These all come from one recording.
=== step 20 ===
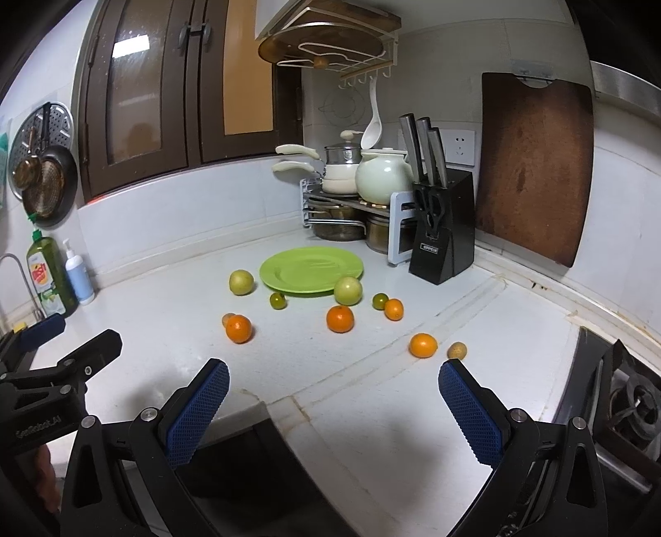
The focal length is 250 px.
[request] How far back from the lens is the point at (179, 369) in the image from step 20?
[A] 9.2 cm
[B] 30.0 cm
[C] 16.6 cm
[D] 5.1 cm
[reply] B
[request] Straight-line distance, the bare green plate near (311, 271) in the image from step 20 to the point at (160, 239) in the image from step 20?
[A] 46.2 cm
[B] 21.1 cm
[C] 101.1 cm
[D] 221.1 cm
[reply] A
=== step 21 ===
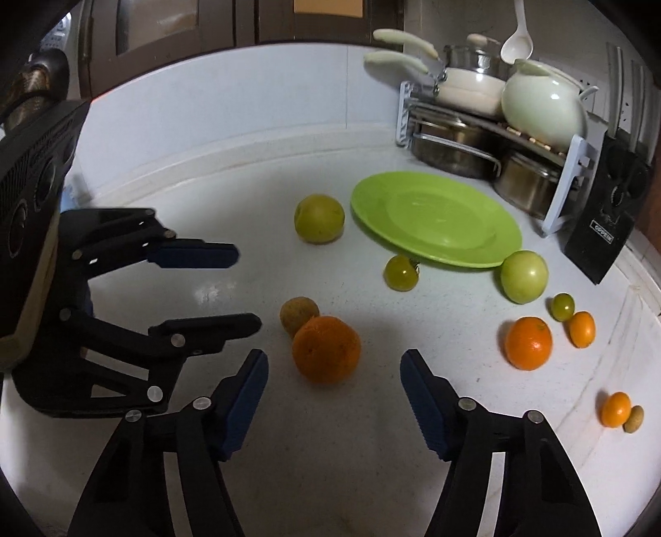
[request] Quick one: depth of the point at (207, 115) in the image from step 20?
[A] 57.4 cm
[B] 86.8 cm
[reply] A
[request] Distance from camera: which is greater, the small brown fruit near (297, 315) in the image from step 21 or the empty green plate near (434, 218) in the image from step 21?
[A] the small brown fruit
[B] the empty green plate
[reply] B
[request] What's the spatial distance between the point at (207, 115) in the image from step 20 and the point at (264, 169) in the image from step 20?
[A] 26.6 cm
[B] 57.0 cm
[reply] A
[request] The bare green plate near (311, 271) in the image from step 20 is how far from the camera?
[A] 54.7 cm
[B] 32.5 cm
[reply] A
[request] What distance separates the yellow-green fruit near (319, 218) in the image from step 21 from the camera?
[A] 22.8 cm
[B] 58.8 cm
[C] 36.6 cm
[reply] A
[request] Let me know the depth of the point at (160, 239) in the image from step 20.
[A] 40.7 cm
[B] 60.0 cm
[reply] B
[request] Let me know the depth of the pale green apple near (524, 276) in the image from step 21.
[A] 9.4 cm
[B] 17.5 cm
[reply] B
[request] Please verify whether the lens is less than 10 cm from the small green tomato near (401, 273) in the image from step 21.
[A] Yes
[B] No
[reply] B
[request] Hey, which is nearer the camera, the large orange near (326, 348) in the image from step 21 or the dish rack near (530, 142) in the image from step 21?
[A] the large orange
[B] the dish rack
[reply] A
